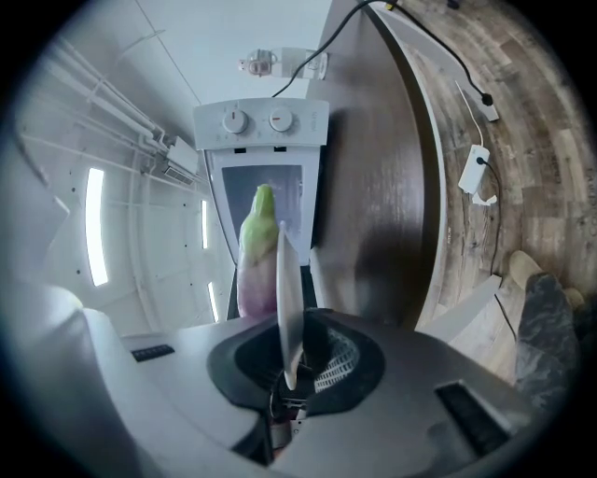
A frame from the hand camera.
(1) how far behind the eggplant at 254,252, depth-wise, is the microwave at 265,121 in cm?
Solution: 9
(2) How far off is the eggplant at 254,252 from the microwave at 265,121 in cm?
Solution: 22
(3) Find the real distance, not the image one, between the point at 282,138 and the point at 340,281. Answer in cm.
Solution: 27
(4) What's the camera depth reading for the point at 359,174 in cm?
Solution: 16
(5) In this image, which is closer: the point at 183,262 or the point at 282,138?
Solution: point at 282,138
(6) how far is the point at 183,262 from the point at 198,220 in real life
Answer in cm.
Solution: 128
